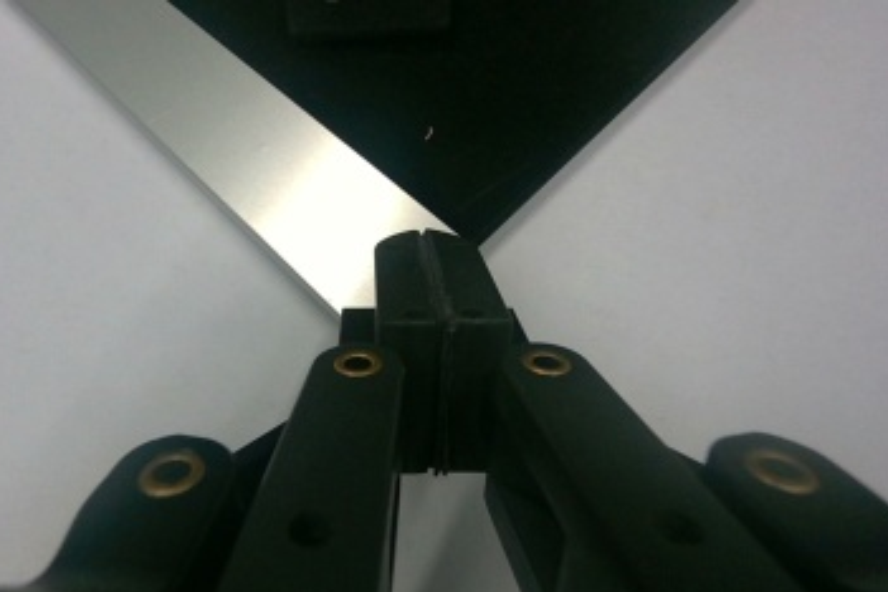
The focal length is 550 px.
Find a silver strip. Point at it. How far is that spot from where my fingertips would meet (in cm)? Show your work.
Where the fingertips would meet: pixel (409, 280), depth ≈ 10.8 cm
Silver strip: pixel (279, 163), depth ≈ 12.0 cm
Forward = object depth - fingertip depth = 12.0 - 10.8 = 1.2 cm
Right of the fingertips ≈ -2.8 cm
Down from the fingertips ≈ -2.6 cm
Distance = √(forward² + right² + down²) = √(1.2² + (-2.8)² + (-2.6)²) = 4.0 cm
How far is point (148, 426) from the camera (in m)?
0.106
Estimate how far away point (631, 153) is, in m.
0.123
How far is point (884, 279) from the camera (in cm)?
10.7
